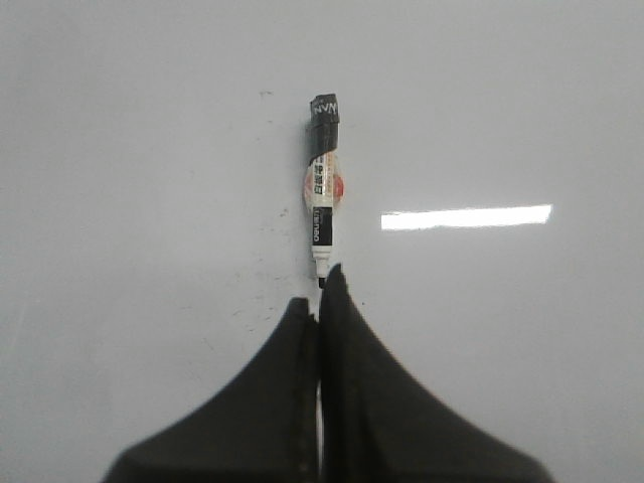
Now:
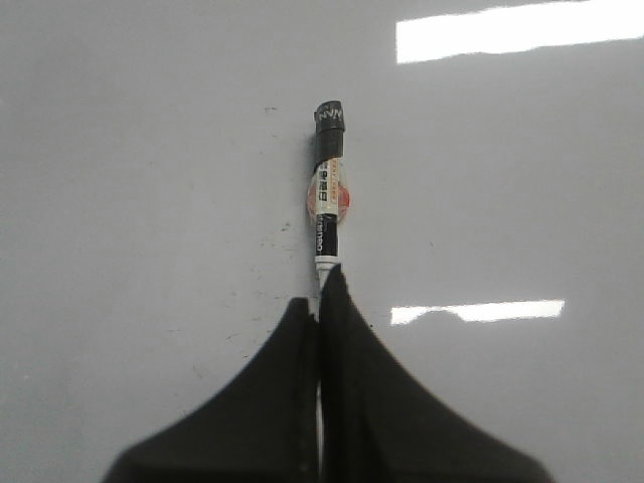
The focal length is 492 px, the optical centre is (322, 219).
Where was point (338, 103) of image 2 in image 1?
[333, 96]
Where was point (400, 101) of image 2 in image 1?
[394, 86]
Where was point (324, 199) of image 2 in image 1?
[320, 193]
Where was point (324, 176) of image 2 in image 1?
[319, 170]
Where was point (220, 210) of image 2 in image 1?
[221, 196]
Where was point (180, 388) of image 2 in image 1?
[194, 358]
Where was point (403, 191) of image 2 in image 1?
[394, 179]
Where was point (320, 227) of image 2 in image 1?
[316, 219]
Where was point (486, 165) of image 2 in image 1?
[474, 153]
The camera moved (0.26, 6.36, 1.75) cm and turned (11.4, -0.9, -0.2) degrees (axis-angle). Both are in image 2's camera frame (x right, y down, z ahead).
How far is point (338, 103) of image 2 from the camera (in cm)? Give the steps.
Same point in image 1: (333, 96)
Lens distortion: small
Corrected for the turn = (333, 96) rotated by (-11.4, 0.9, 0.2) degrees = (341, 196)
Disparity in y = 196 - 103 = 93 px
Pixels from centre = 196 - 219 = -23 px
Depth = (focal length * move down - pixels from centre * move ahead) / disparity = (492 * 6.36 - (-23) * 1.75) / 93 = (3129.12 - (-40.25)) / 93 = 3169.37 / 93 = 34.1 cm
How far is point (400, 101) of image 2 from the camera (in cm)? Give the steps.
Same point in image 1: (394, 86)
Lens distortion: small
Corrected for the turn = (394, 86) rotated by (-11.4, 0.9, 0.2) degrees = (400, 187)
Disparity in y = 187 - 101 = 86 px
Pixels from centre = 187 - 219 = -32 px
Depth = (focal length * move down - pixels from centre * move ahead) / disparity = (492 * 6.36 - (-32) * 1.75) / 86 = (3129.12 - (-56)) / 86 = 3185.12 / 86 = 37.0 cm
